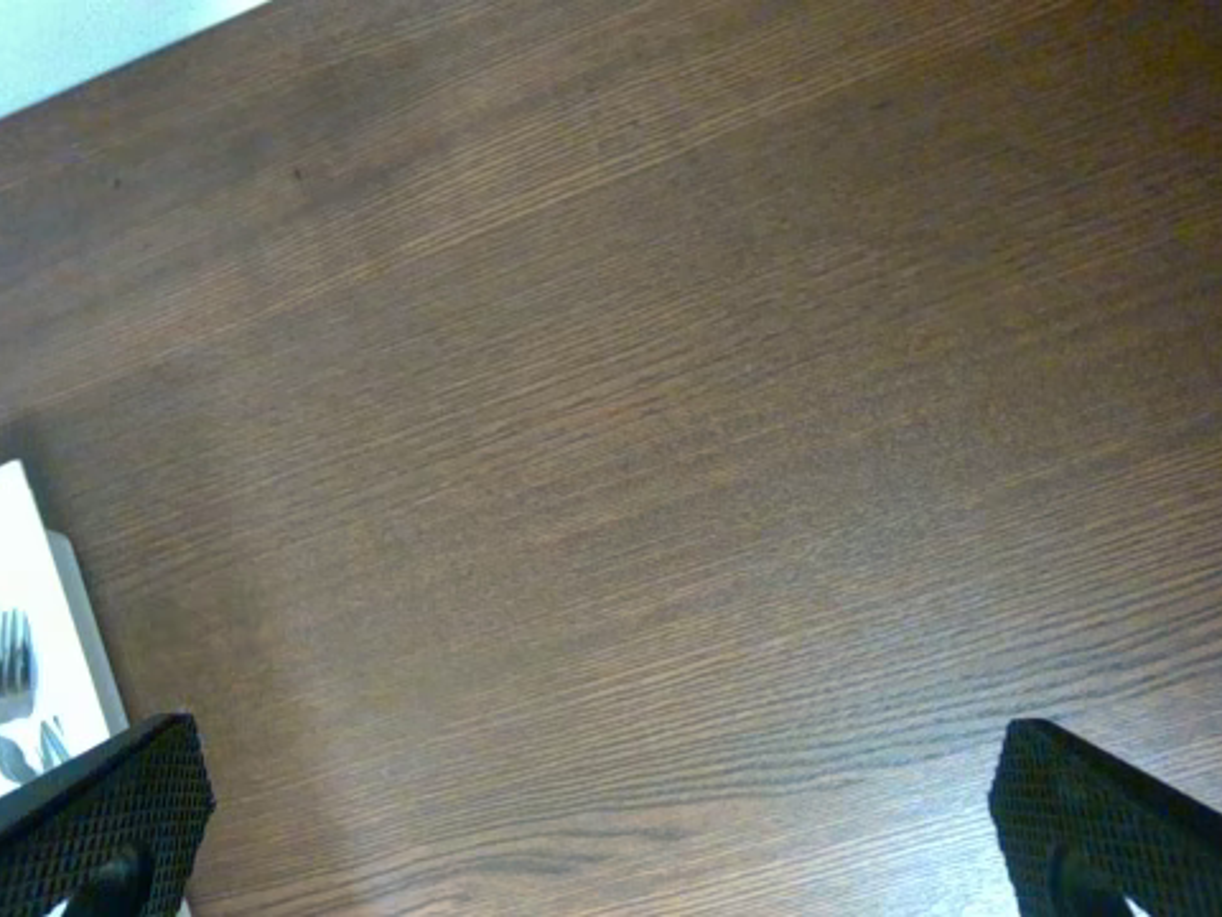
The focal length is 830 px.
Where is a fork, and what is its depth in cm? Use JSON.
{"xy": [14, 661], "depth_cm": 36.1}
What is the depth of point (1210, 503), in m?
0.323
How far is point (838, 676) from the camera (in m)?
0.337
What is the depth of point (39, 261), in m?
0.398
